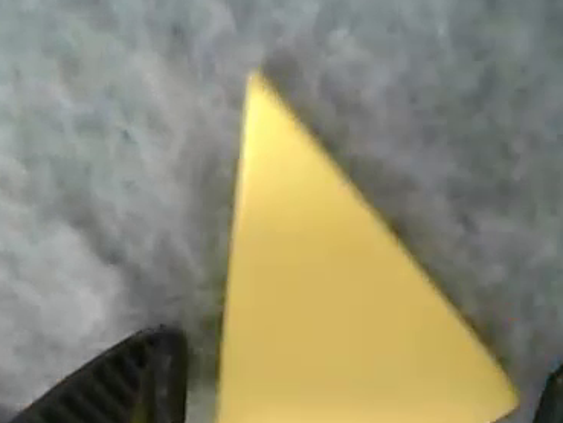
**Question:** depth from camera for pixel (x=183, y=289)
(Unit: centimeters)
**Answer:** Depth: 11.2 cm.

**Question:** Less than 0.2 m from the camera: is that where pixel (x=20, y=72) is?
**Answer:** Yep.

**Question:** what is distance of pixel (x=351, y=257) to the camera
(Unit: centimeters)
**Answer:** Looks like 10.5 cm.

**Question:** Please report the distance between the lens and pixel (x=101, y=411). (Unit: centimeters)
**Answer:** I'd estimate 9.7 cm.

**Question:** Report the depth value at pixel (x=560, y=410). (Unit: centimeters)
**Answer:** 10.3 cm or so.

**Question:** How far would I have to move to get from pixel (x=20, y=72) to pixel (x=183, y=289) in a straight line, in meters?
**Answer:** Just about 0.042 m.

